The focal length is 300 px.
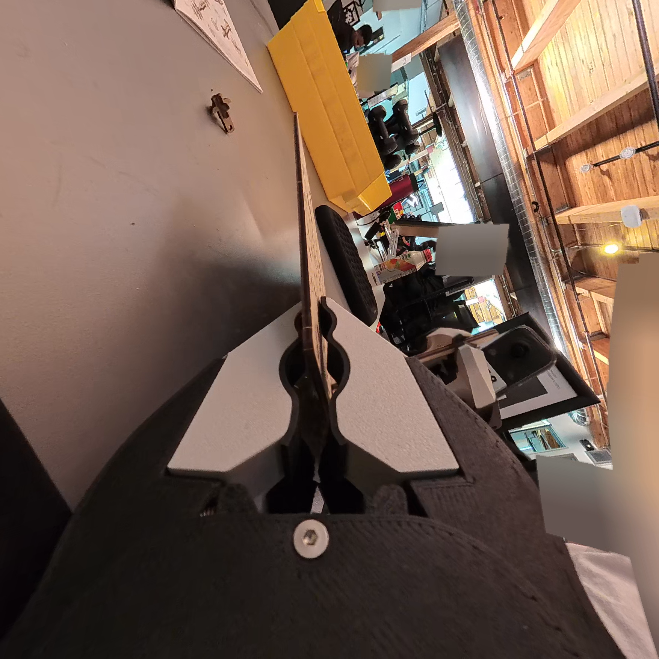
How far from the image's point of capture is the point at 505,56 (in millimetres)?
4712

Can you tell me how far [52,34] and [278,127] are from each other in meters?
0.30

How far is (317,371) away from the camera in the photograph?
102 mm

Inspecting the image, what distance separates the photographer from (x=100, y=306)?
3.81 inches

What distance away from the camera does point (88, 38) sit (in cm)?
13.1

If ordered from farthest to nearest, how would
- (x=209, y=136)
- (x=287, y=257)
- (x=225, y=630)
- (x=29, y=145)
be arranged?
(x=287, y=257) > (x=209, y=136) > (x=29, y=145) > (x=225, y=630)

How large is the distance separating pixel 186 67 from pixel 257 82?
18.2cm

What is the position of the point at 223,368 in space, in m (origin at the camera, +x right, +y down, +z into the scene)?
(-0.033, 0.012, 0.091)

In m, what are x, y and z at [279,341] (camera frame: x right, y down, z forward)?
(-0.017, 0.004, 0.103)

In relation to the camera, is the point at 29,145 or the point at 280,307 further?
the point at 280,307

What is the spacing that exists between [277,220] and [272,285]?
0.08 meters

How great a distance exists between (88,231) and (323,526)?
0.386ft

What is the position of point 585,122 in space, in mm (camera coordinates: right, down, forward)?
(3084, -2509, 3771)

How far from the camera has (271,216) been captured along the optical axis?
10.29 inches

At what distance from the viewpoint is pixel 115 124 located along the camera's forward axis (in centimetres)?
12.9

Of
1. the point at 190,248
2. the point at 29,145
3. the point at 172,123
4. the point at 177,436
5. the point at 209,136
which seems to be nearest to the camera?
the point at 177,436

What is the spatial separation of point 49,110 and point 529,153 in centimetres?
662.9

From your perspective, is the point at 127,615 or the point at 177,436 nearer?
the point at 127,615

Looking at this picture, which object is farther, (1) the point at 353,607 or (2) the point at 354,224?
(2) the point at 354,224

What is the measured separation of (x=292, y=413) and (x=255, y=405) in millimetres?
10

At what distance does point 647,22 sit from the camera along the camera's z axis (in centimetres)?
289.0

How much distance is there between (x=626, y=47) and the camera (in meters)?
3.22

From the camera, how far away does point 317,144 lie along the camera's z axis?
501 millimetres
